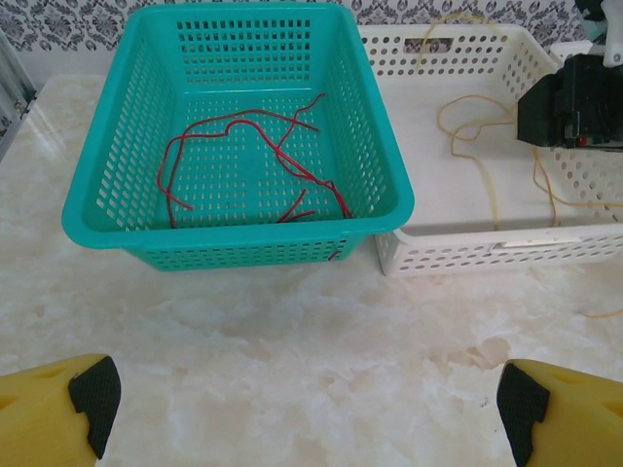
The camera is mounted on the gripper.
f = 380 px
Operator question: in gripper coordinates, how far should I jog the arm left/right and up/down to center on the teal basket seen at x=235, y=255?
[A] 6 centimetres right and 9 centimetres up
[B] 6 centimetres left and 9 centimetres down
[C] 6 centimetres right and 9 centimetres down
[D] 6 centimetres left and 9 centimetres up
B

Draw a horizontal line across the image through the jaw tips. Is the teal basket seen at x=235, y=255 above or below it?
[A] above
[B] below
A

